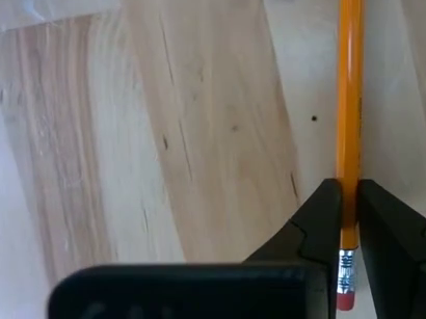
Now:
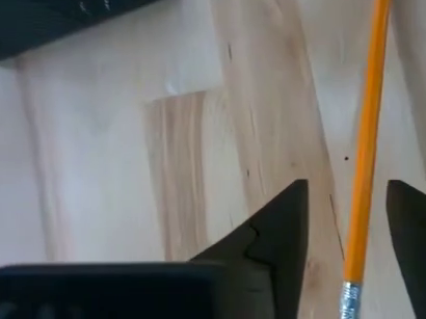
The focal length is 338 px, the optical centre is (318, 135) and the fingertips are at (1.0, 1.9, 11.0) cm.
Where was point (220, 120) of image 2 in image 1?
[118, 63]
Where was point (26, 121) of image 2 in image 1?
out of view
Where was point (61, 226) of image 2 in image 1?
out of view
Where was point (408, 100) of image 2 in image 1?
[405, 24]
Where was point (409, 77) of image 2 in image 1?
out of view
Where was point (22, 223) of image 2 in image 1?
out of view
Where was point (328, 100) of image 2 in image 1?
[287, 30]
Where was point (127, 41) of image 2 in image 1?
out of view
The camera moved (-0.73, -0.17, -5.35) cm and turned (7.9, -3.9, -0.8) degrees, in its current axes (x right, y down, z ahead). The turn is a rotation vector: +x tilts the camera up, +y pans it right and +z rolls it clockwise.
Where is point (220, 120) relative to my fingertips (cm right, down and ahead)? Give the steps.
Same point in image 1: (118, 63)
Lens distortion: small
With the camera's turn undone = (118, 63) rotated by (-7.9, 3.9, 0.8) degrees = (152, 110)
Parallax in x = 152 - 220 = -68 px
Pixels from centre = 152 - 318 = -166 px
Depth = (focal length * move right - pixels from centre * move ahead) / parallax = (338 * (-0.73) - (-166) * (-5.35)) / (-68) = (-246.74 - 888.1) / (-68) = -1134.84 / (-68) = 16.7 cm
Right of the camera = (x - centre x) * depth / focal length = (220 - 318) * 16.7 / 338 = -4.8 cm
Down from the camera = (y - centre y) * depth / focal length = (120 - 135) * 16.7 / 338 = -0.7 cm
From the fingertips = (right, down, depth) - fingertips = (-4.8, -0.7, 16.7) - (1.0, 1.9, 11.0) = (-5.8, -2.6, 5.7) cm
Between the fingers? no
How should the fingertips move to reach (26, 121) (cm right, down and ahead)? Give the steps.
Same point in image 1: out of view, so can't triangulate
Estimated depth ≈ 16.7 cm
Right of the camera ≈ -14.7 cm
Down from the camera ≈ -0.7 cm
From the fingertips = (right, down, depth) - fingertips = (-14.7, -0.7, 16.7) - (1.0, 1.9, 11.0) = (-15.7, -2.6, 5.7) cm
Between the fingers? no
